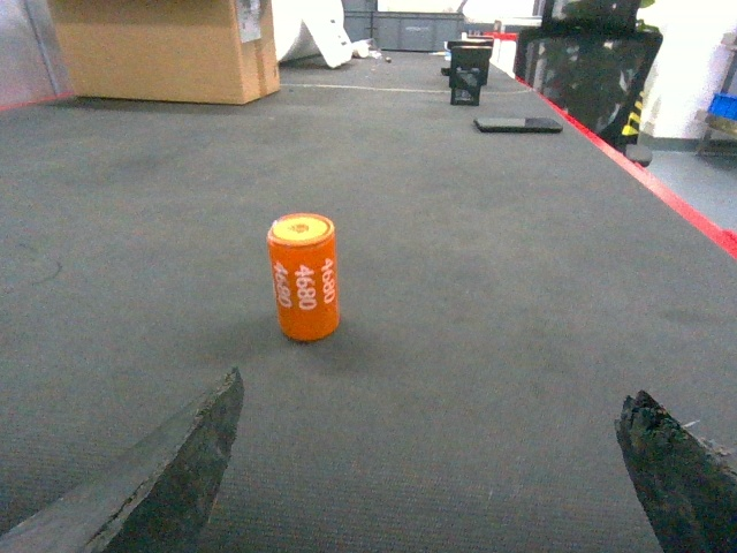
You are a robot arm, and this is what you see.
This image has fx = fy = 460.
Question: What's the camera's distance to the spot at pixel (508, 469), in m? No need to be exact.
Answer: approx. 0.26 m

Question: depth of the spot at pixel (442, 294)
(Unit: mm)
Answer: approx. 396 mm

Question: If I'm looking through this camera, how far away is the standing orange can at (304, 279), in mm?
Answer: approx. 309 mm

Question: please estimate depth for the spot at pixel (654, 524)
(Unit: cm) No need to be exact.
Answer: approx. 9 cm

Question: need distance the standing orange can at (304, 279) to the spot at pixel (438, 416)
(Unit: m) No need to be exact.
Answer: approx. 0.12 m

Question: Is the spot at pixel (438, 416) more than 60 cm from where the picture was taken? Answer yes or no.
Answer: no

